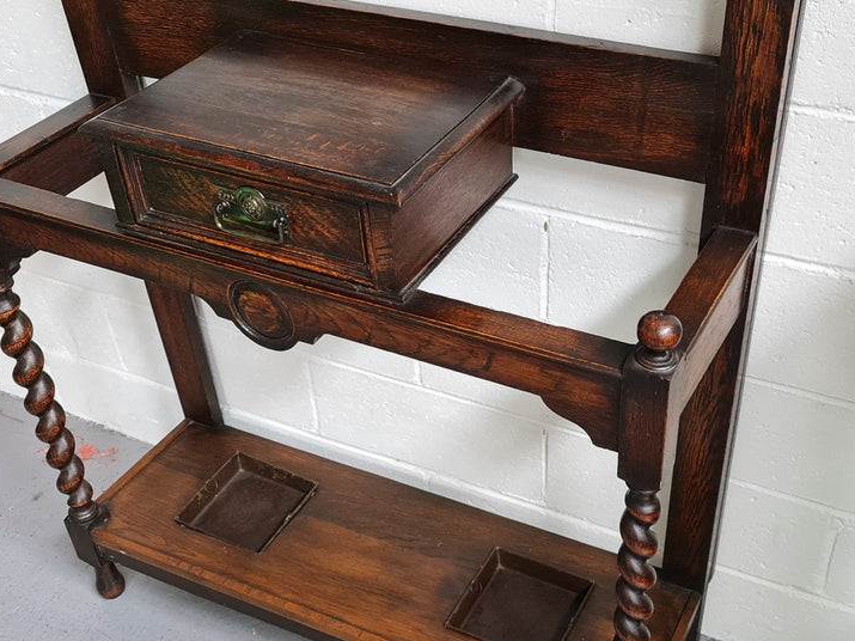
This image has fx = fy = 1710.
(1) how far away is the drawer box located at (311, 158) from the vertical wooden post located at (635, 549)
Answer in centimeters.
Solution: 58
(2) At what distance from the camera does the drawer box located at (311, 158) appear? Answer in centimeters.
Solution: 186
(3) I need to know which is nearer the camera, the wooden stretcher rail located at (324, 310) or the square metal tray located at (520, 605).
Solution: wooden stretcher rail
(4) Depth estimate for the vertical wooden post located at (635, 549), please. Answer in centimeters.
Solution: 196
